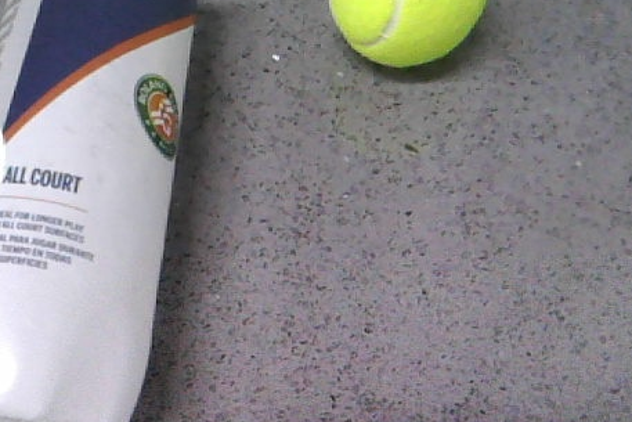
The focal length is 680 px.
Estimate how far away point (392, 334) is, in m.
0.26
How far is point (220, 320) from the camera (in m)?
0.27
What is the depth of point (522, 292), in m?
0.26
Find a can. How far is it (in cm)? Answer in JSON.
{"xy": [56, 228], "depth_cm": 20.3}
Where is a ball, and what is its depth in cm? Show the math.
Position in the image: (410, 25)
Edges: (339, 31), (472, 31)
Apparent span = 472 - 339 = 133 px
Physical span ~ 5.6 cm
Depth = focal length * physical span / apparent span = 680 * 5.6 / 133 = 28.6 cm
